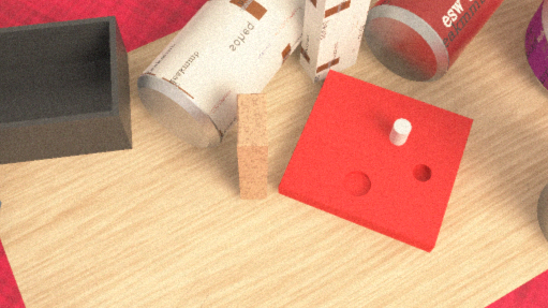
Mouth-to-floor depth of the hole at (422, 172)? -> 0.6 cm
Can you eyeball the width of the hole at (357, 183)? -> 1.4 cm
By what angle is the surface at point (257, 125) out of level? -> 0°
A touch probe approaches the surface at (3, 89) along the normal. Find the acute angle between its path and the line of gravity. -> 0°
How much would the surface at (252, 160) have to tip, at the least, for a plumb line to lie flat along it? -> 0°
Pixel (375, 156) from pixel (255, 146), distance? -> 8.5 cm
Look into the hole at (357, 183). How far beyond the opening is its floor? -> 0.3 cm
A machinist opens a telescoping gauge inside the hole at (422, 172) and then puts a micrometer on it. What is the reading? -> 1.0 cm
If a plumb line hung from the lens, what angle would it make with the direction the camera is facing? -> 24°
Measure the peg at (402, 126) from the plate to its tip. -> 1.3 cm
